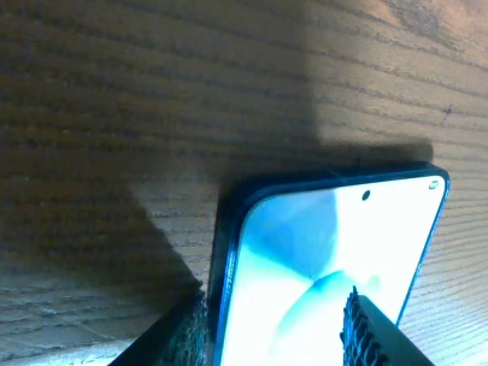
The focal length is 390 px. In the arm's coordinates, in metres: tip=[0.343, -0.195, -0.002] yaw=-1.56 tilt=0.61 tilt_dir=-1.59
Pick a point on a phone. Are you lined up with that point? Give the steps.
Phone: at (324, 231)
Going straight down, the gripper lands at: (264, 306)
Gap right in the picture ≈ 0.017 m
Gap up in the picture ≈ 0.017 m
Picture right, in the arm's axes = (cos(yaw), sin(yaw)) = (cos(-1.56), sin(-1.56)) = (0.011, -1.000)
Picture up, in the arm's axes = (-sin(yaw), cos(yaw)) = (1.000, 0.011)
Move = gap right · picture right + gap up · picture up = 0.017 · (0.011, -1.000) + 0.017 · (1.000, 0.011) = (0.017, -0.017) m
Target = tip + move = (0.343, -0.195) + (0.017, -0.017) = (0.360, -0.212) m
Distance to move = √(0.017² + (-0.017)²) = 0.024 m
Lined up (within 0.02 m)? 0.024 ≥ 0.02, so no
